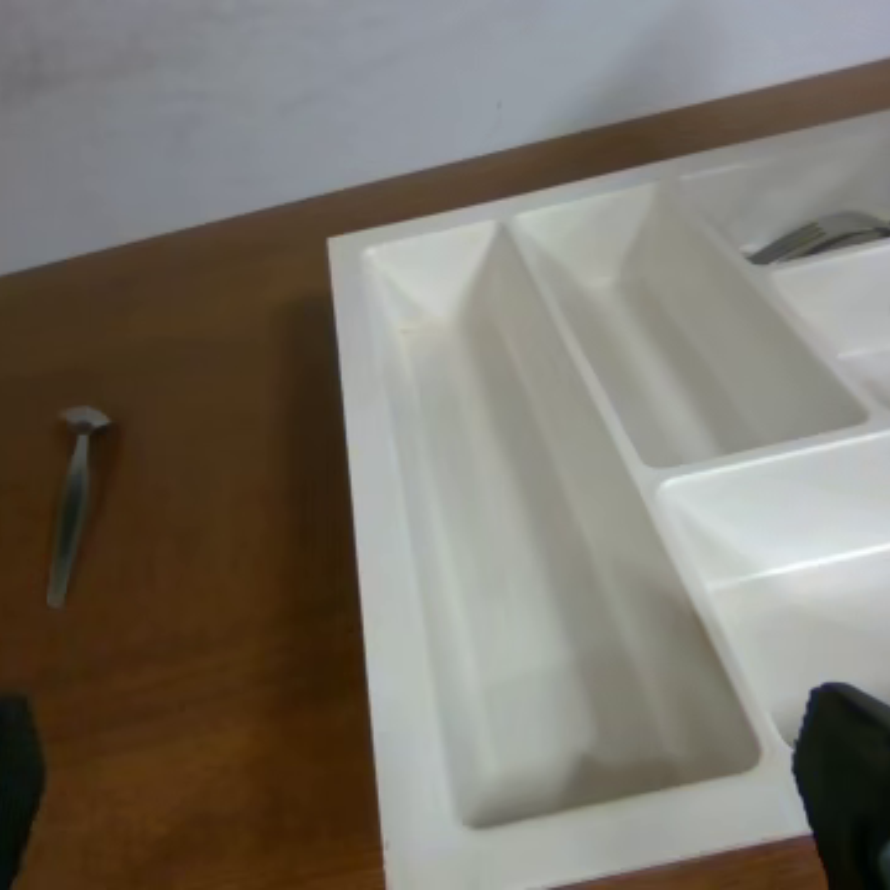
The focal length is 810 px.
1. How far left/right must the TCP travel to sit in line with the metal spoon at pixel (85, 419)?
left: 0.175 meters
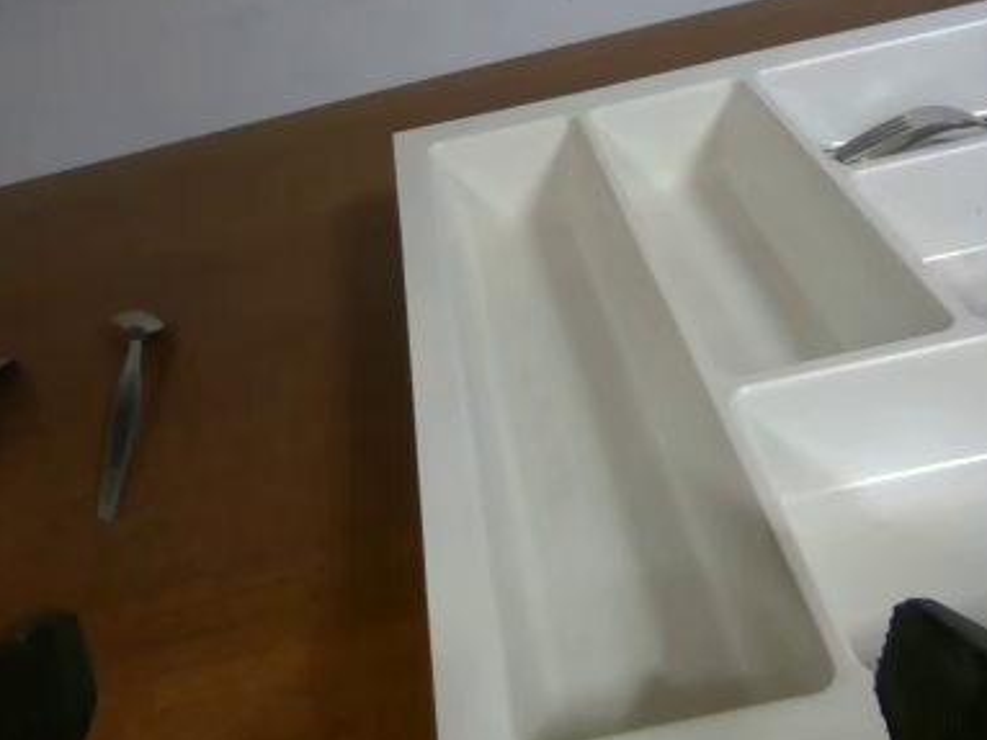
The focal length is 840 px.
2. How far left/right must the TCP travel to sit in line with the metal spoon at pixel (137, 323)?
left: 0.182 meters
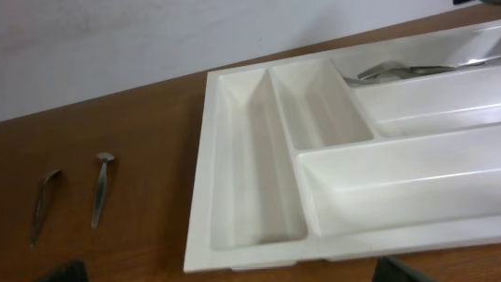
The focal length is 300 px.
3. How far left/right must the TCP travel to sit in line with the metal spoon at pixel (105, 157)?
left: 0.175 meters
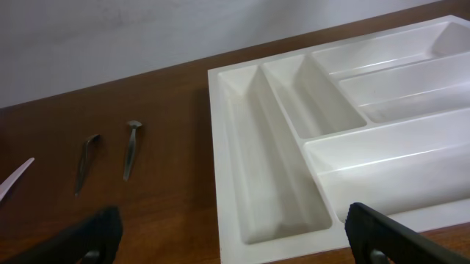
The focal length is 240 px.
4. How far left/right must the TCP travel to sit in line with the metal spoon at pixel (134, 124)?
left: 0.182 meters
